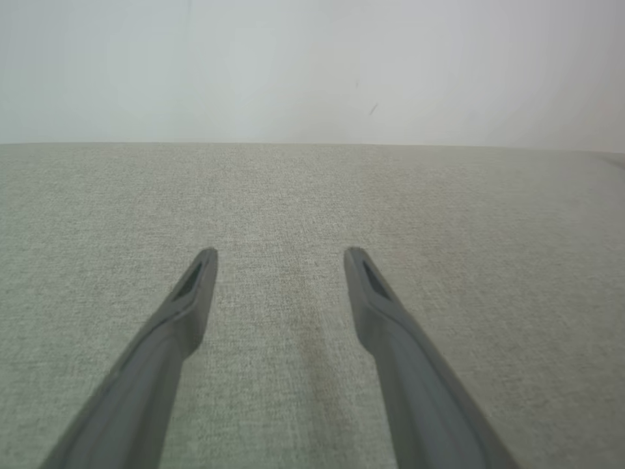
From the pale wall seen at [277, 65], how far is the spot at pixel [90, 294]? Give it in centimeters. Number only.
41.9

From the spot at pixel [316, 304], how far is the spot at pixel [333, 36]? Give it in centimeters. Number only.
43.1

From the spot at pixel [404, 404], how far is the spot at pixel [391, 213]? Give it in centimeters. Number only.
17.8

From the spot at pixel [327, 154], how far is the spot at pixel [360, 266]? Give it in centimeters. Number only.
24.6

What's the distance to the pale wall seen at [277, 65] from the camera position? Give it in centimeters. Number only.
45.3

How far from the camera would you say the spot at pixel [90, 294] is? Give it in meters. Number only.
0.139

